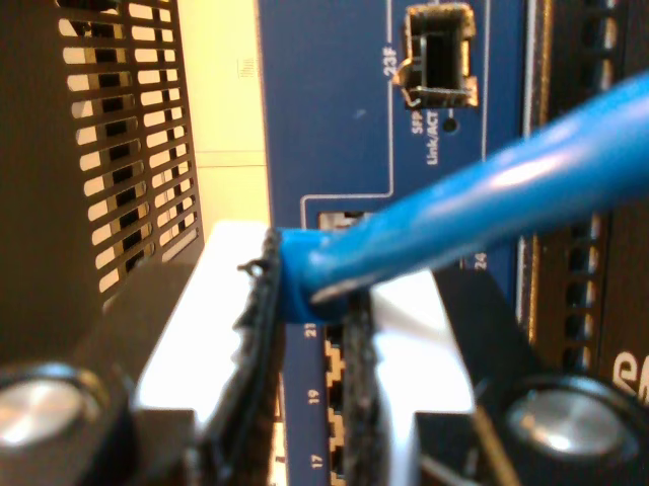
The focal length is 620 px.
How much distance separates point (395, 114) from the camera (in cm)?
10.6

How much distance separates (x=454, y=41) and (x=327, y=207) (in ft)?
0.117

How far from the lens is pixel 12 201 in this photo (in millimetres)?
283

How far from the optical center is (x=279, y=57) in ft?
0.346

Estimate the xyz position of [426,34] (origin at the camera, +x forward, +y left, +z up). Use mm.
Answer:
(102, -15, 34)

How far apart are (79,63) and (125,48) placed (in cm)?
6.6

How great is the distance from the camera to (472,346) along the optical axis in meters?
0.075

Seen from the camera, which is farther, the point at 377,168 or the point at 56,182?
the point at 56,182

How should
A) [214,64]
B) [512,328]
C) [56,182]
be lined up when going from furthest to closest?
[214,64], [56,182], [512,328]

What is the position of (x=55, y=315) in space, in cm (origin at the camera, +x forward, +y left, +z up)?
(31.3, 13.9, -3.8)

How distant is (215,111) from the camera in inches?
108.80

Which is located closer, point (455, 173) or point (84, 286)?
point (455, 173)

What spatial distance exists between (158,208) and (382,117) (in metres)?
0.365

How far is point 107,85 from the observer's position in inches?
14.79

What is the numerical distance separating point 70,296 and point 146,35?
8.25 inches

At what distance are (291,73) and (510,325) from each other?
0.184ft

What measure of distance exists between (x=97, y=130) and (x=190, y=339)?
320 millimetres

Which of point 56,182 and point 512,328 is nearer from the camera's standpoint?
point 512,328

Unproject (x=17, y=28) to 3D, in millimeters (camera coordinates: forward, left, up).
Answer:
(289, 146, 99)

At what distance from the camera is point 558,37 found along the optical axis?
3.56 inches

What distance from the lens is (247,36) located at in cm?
266.0

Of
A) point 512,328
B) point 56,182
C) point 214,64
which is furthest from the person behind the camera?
point 214,64

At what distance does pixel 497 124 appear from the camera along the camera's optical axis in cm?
10.4
